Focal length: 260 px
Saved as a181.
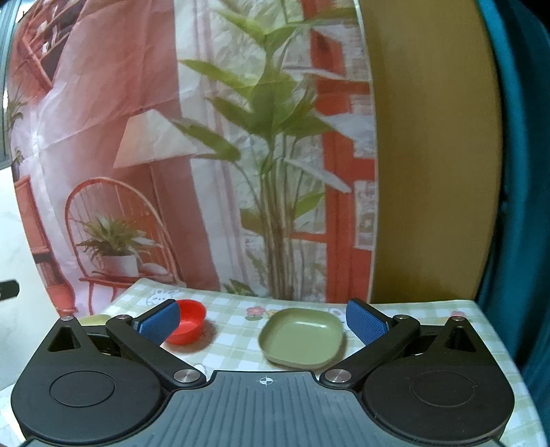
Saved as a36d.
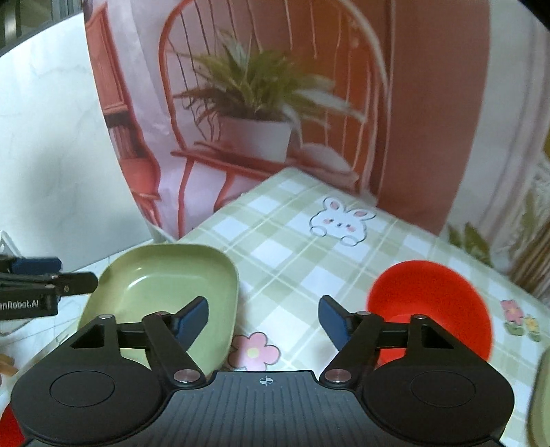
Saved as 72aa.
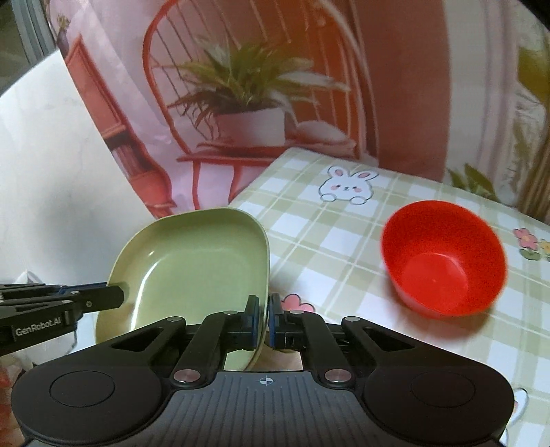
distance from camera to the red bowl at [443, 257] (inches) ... 8.3
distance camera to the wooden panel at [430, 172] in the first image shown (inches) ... 17.9
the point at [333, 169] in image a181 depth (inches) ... 19.4
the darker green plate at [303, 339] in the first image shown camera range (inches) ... 18.3
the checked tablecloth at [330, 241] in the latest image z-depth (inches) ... 10.7
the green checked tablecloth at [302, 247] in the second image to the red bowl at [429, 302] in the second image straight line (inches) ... 5.9
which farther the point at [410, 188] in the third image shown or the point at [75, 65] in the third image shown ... point at [75, 65] in the third image shown
